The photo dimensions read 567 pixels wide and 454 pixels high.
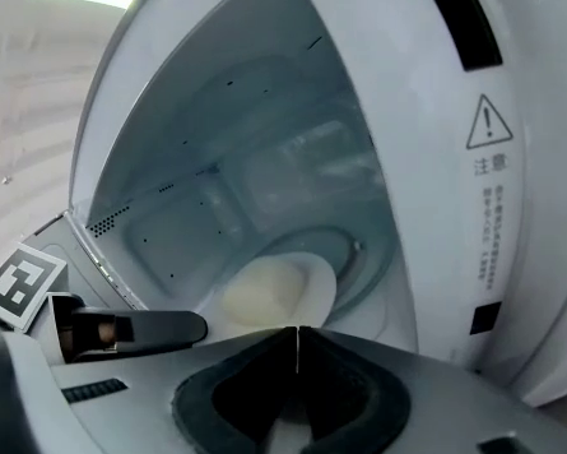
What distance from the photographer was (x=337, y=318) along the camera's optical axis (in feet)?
0.477

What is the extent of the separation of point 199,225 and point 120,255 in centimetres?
14.2

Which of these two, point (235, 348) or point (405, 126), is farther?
point (235, 348)

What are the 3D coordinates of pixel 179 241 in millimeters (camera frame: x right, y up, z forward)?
(-163, -22, 282)

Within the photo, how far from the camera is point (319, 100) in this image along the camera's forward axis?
243mm

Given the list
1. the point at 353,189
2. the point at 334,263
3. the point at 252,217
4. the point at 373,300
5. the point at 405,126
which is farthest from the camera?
the point at 252,217

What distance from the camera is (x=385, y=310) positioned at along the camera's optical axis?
0.405 feet

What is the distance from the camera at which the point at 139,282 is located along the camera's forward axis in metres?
0.213

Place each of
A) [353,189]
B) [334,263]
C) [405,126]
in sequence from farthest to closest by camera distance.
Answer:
[353,189], [334,263], [405,126]

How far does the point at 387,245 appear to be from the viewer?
18.0 centimetres

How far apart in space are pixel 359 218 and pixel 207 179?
0.281 meters

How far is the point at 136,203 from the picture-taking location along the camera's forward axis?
0.232 meters

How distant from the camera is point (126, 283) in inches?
7.85

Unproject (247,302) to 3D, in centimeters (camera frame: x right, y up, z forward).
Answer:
(-3.2, -6.6, 16.0)

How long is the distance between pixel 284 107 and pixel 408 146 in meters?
0.250

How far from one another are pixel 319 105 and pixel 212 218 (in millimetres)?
265

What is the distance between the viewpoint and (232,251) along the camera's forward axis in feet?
1.187

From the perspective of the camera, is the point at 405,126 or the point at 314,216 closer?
the point at 405,126

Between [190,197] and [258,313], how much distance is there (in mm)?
249

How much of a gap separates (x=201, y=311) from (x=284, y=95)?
0.992 ft

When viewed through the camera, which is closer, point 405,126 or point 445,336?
point 405,126

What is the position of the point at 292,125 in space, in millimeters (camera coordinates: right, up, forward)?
(13, 165, 292)

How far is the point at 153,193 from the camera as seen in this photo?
255 mm
